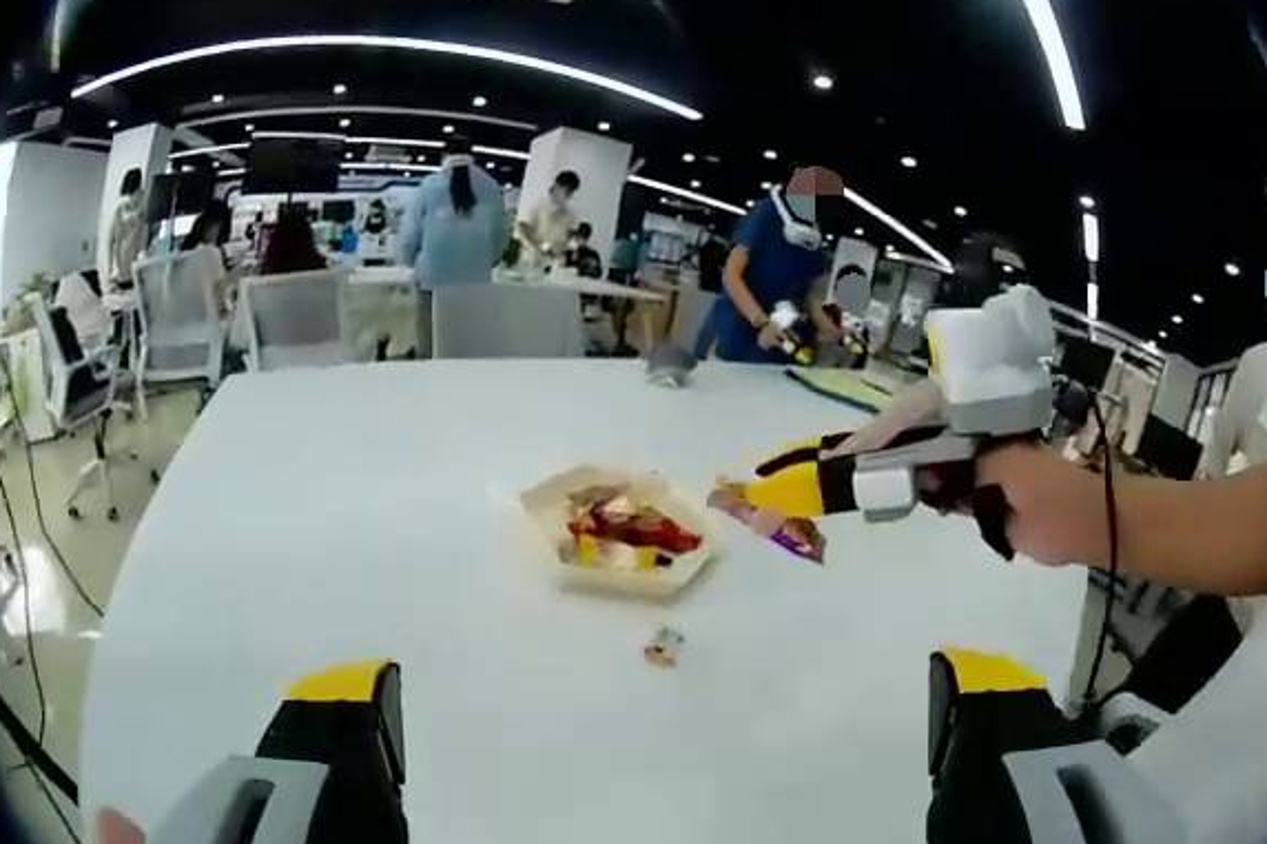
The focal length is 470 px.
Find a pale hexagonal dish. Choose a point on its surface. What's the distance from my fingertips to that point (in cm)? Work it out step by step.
Where the fingertips would meet: pixel (647, 625), depth ≈ 12.4 cm
Pale hexagonal dish: pixel (548, 499), depth ≈ 50.0 cm
Ahead = object depth - fingertip depth = 50.0 - 12.4 = 37.6 cm
Right of the fingertips ≈ -11.5 cm
Down from the fingertips ≈ 1.0 cm
Total distance = sqrt(ahead^2 + right^2 + down^2) = sqrt(37.6^2 + (-11.5)^2 + 1.0^2) = 39.3 cm
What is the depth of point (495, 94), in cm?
398.5
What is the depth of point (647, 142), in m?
5.204
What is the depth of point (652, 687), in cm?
31.9
